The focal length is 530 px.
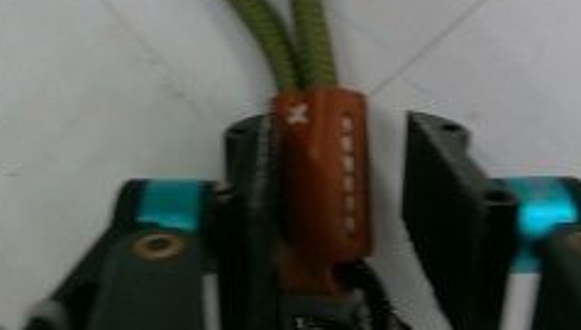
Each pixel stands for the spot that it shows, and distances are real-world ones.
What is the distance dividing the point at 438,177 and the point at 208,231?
0.04 metres

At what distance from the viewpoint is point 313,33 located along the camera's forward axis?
110 millimetres

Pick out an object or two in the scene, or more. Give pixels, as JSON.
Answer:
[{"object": "olive cord keychain", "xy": [321, 182]}]

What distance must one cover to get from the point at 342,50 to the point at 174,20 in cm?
4.0

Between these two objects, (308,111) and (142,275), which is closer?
(142,275)

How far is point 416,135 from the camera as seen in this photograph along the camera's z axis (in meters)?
0.09

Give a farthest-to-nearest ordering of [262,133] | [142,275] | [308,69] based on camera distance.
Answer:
1. [308,69]
2. [262,133]
3. [142,275]

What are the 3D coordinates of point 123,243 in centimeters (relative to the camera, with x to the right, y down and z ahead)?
(-2.1, 1.0, 6.6)

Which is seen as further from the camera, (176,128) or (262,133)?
(176,128)

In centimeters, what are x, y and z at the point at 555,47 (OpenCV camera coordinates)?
(5.7, -2.6, 11.4)

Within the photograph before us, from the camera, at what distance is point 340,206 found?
9.9 centimetres

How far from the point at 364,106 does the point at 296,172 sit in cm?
1.9

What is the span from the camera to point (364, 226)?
3.88 inches

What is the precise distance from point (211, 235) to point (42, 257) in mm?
63

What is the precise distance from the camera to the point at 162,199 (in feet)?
0.25

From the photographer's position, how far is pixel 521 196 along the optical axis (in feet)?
0.24

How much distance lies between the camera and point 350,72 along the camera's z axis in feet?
0.38

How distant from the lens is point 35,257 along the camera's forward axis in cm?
11.7
